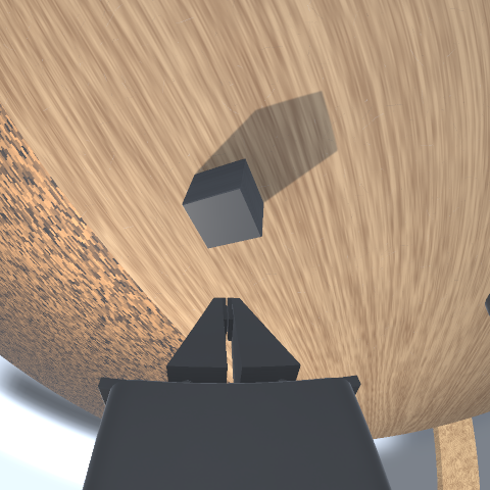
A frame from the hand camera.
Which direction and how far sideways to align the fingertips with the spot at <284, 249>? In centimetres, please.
Right: 7.6 centimetres.
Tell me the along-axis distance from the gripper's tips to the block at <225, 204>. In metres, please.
0.102 metres.
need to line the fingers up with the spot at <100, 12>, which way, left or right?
Left.
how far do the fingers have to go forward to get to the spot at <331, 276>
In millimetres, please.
172 millimetres.
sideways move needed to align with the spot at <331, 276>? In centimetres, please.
Right: 14.2 centimetres.
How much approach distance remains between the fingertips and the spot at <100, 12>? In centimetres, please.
12.1 centimetres.
